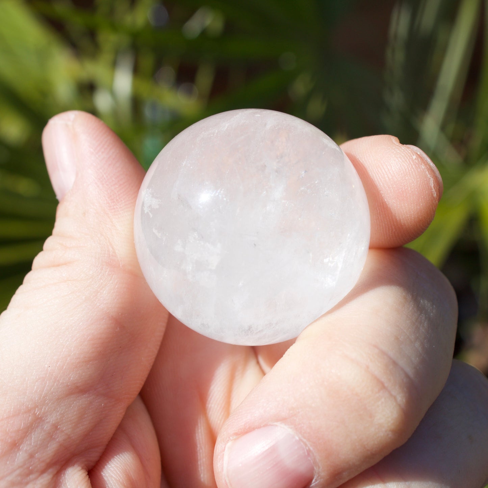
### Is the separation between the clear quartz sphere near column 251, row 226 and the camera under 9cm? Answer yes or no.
No.

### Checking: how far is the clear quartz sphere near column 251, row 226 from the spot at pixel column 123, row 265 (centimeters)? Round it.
Looks like 3cm.

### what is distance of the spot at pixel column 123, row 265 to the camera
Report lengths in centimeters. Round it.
The camera is 14cm from the spot at pixel column 123, row 265.

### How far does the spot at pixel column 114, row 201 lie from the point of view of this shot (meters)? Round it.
Estimated at 0.14m.

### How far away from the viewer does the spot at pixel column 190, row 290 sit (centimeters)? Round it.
12cm.

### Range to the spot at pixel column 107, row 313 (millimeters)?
131mm.

